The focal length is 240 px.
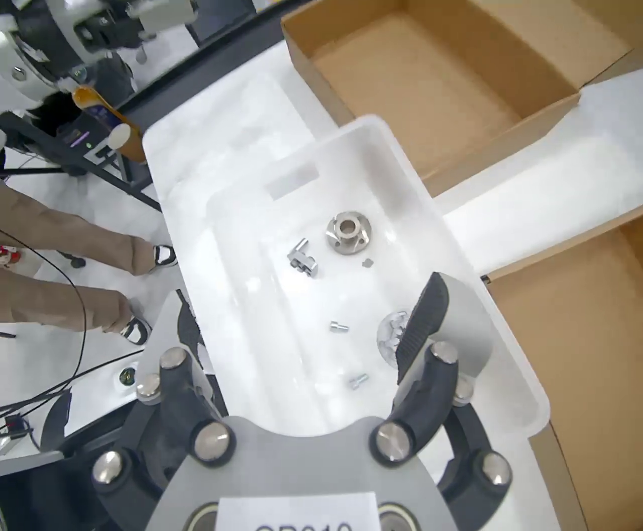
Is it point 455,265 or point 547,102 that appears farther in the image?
point 547,102

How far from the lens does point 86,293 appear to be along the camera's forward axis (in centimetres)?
81.5

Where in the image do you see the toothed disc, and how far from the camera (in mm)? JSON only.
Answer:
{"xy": [388, 336], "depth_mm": 284}

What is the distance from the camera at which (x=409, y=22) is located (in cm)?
35.4

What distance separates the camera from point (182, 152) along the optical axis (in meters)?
0.405

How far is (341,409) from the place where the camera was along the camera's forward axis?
0.915ft

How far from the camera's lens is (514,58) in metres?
0.252

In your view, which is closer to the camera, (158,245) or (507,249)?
(507,249)

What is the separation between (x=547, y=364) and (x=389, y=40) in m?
0.501

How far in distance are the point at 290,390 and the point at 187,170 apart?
1.219 feet

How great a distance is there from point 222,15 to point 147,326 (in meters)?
1.719

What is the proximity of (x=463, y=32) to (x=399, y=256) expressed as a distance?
1.039 feet

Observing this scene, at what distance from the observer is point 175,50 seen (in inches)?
53.72

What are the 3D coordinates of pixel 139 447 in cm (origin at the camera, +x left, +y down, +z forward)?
(5.1, 5.4, 6.9)

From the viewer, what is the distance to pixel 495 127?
12.04 inches

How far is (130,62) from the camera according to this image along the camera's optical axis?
138.5 cm

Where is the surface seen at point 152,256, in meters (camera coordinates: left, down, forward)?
(0.645, -0.038, 0.979)

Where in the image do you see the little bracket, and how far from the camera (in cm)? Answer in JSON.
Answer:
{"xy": [304, 258], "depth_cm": 31.1}

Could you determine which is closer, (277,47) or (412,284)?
(412,284)

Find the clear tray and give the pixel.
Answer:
(402,166)

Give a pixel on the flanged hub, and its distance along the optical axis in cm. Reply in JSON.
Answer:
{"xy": [344, 234], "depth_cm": 30.1}
